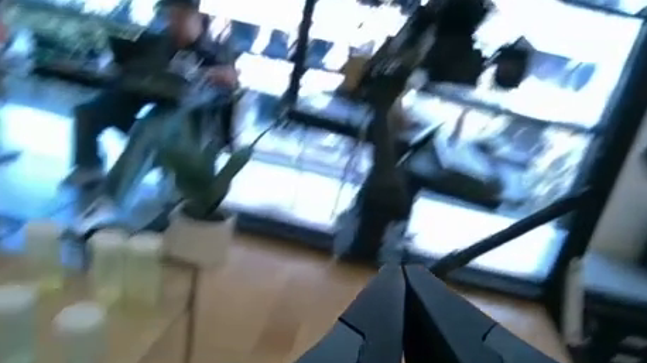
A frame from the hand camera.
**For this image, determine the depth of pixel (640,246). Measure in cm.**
285.2

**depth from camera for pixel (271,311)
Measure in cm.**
68.1

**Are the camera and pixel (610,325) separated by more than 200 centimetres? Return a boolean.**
False

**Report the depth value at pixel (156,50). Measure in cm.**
242.5

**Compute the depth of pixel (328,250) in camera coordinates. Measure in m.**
0.888

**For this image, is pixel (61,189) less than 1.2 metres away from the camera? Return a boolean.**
False

